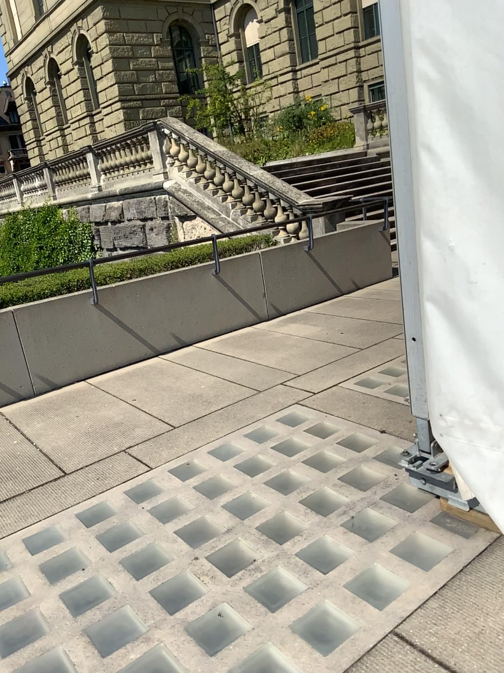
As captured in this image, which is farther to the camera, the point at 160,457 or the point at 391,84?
the point at 160,457

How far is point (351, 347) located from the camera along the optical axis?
4.79 metres

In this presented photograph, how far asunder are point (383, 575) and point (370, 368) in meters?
2.23

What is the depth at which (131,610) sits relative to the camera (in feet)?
6.93

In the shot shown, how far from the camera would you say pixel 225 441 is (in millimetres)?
3359

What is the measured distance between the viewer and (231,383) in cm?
436

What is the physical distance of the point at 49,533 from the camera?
2.66 metres

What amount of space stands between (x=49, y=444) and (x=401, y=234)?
2.68 metres

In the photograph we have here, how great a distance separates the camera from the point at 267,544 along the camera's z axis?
93.5 inches

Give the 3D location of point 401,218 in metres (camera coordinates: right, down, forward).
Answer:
(0.60, -0.44, 2.20)

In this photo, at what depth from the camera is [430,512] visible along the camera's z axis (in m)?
2.44

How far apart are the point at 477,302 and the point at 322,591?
121cm

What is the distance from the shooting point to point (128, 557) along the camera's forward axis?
2412 millimetres

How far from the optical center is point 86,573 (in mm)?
2352

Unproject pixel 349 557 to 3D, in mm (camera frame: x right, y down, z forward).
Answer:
(393, 910, 2225)

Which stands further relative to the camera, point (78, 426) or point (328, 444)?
point (78, 426)

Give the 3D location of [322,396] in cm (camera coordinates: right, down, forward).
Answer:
(50, 47, 383)

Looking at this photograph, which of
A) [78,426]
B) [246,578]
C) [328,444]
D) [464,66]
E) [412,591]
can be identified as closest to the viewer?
[464,66]

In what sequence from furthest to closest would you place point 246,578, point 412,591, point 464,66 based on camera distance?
point 246,578
point 412,591
point 464,66

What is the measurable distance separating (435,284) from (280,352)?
2.86 meters

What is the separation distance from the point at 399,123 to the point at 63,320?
12.0 feet

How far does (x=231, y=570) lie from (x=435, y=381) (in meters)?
1.13
